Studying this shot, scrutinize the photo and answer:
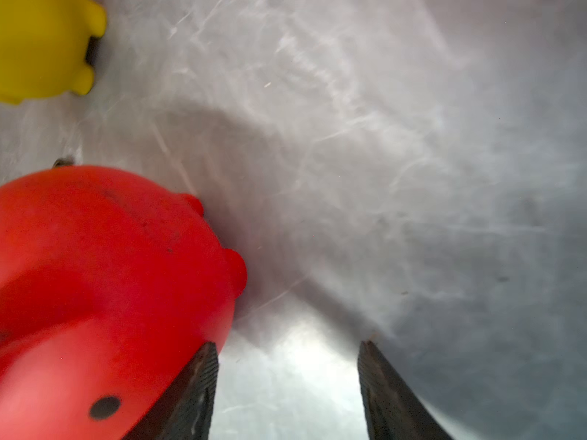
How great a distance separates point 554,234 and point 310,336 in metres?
0.105

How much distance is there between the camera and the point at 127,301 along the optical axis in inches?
3.13

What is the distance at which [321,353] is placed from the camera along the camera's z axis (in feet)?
0.413

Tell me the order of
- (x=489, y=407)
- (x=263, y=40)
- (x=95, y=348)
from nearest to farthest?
(x=95, y=348), (x=489, y=407), (x=263, y=40)

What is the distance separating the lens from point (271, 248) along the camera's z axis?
0.458 feet

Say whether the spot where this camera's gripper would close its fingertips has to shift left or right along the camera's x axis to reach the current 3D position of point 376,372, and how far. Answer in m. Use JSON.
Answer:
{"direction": "right", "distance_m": 0.028}

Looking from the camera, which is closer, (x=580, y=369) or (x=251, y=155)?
(x=580, y=369)

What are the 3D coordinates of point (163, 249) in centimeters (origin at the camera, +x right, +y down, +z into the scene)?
(-4.9, 1.0, 9.2)

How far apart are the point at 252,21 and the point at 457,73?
118 mm

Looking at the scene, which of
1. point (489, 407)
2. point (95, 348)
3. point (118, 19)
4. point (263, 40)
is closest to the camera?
point (95, 348)

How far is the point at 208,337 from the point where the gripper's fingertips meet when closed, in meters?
0.034

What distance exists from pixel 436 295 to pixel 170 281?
106mm

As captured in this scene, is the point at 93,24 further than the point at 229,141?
Yes

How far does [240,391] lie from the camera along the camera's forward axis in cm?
14.7

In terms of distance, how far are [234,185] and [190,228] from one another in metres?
0.052

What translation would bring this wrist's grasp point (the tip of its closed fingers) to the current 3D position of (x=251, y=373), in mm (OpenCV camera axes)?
(-23, 34, 48)

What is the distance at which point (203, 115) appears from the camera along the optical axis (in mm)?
164

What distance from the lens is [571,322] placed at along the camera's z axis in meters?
0.088

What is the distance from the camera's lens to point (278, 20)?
0.140 meters

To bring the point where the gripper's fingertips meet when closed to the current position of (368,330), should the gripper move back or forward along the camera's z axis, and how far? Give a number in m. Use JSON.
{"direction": "forward", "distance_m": 0.020}

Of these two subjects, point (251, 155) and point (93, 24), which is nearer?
point (251, 155)

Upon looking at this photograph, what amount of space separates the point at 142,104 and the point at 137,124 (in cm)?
1.5

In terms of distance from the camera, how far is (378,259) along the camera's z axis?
0.115m

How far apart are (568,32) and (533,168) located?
0.046 m

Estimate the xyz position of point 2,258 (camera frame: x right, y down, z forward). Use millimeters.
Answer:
(-85, 11, 70)

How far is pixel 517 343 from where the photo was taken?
94 mm

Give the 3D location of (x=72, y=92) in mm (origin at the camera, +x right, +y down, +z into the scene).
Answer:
(-224, -120, 242)
